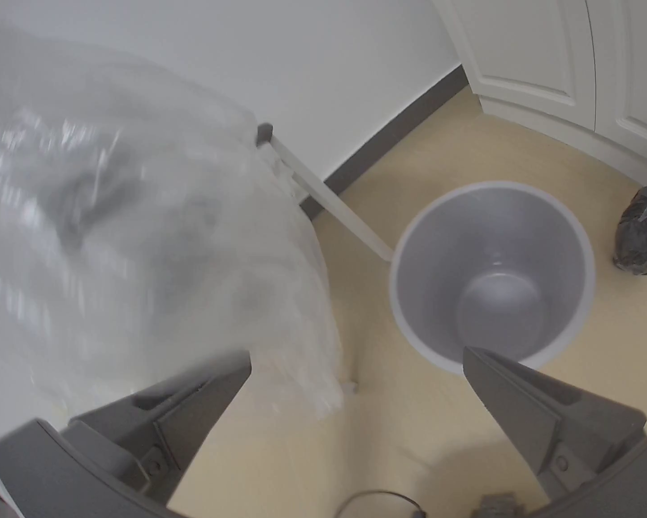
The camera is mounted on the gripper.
**At what distance from the camera does the surface at 458,401 appear? Measure in cm. Format: JSON**
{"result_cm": 34.5}

**Measure how much further back the surface at 388,87 is relative to the surface at 530,205. Measure in cm. Format: JSON**
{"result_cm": 44.2}

**Straight-line distance, the surface at 388,87 to the surface at 424,180? Measure in cm. Format: JSON**
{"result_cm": 36.4}

**What distance is the surface at 424,180 from the camera at? Measure in cm. Format: JSON**
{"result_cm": 62.9}

**Taking 20 cm as the threshold, is the surface at 264,32 beyond it from the camera? Format: JSON**
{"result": true}

**what depth is the surface at 389,445 at
Measure in cm. Format: JSON**
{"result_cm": 38.8}

**For this image, is the surface at 481,162 less than 20 cm away from the camera? Format: JSON**
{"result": false}

**In the actual world, the surface at 458,401 is how far from the surface at 481,162? Measure in cm. Format: JSON**
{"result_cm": 58.6}

